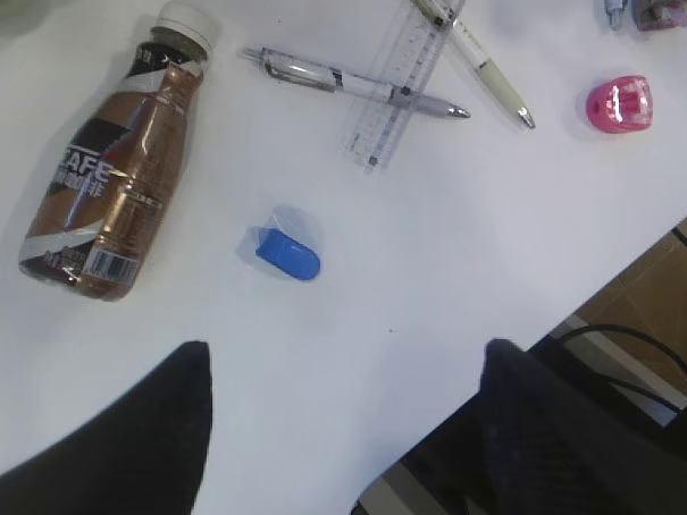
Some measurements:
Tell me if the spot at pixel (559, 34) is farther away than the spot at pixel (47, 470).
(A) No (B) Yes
B
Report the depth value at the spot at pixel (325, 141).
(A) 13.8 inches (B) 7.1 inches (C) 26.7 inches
A
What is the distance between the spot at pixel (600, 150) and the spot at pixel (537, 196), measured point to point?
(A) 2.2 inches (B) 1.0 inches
A
